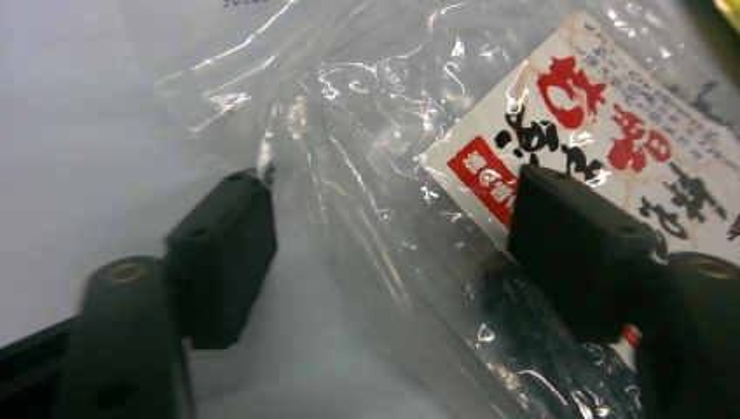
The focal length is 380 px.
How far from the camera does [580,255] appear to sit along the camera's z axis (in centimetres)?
7.4

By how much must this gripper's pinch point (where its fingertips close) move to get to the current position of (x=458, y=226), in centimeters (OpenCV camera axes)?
(2.1, 0.9, 0.3)

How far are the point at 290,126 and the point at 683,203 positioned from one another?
12.2 centimetres

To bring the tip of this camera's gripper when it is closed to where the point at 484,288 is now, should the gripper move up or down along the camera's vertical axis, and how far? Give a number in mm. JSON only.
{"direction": "down", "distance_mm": 27}

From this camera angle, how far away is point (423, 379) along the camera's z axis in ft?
0.328

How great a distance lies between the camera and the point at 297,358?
92mm

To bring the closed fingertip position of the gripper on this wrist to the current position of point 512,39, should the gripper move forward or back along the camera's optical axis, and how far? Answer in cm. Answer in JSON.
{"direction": "forward", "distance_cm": 3.6}

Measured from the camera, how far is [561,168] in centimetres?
11.3

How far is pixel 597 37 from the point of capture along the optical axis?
13.2 cm

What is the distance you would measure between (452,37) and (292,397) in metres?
0.125

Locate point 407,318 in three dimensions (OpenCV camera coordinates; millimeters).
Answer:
(10, 30, 103)

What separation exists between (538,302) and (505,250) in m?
0.016

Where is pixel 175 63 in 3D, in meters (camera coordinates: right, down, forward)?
(-0.053, -0.040, 0.103)

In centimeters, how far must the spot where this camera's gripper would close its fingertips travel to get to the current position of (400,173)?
0.8

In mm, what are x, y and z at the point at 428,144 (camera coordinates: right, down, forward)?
(18, -20, 117)

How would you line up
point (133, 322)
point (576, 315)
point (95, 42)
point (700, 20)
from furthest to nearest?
point (700, 20) > point (95, 42) > point (576, 315) > point (133, 322)

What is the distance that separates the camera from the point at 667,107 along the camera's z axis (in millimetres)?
129

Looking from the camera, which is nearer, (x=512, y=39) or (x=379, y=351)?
(x=379, y=351)

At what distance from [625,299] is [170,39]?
0.414ft

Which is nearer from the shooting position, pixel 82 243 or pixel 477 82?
pixel 82 243

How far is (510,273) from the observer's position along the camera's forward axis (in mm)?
104

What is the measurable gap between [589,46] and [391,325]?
4.50 inches

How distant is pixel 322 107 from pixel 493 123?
0.051 m

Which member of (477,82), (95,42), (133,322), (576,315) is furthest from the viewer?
(477,82)

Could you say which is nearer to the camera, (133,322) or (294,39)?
(133,322)

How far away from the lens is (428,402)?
0.099m

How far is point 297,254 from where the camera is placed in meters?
0.099
